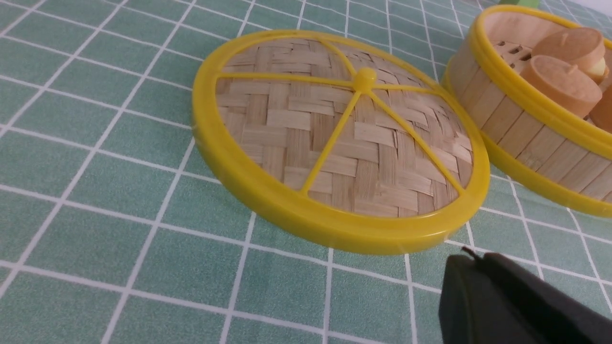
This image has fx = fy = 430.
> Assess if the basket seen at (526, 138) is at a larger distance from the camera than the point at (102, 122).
Yes
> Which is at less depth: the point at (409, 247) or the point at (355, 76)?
The point at (409, 247)
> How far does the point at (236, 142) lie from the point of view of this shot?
25.8 cm
